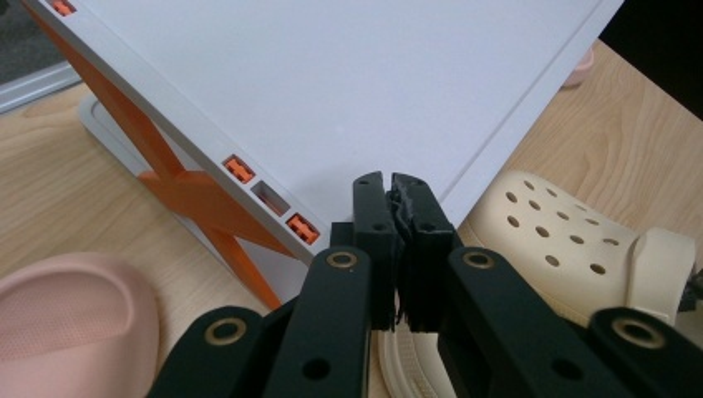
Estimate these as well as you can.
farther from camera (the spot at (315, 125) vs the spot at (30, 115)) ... the spot at (30, 115)
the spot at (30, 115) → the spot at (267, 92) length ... 27.4 centimetres
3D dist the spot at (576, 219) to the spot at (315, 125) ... 22.8 centimetres
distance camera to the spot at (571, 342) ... 5.1 centimetres
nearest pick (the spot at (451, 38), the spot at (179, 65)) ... the spot at (179, 65)
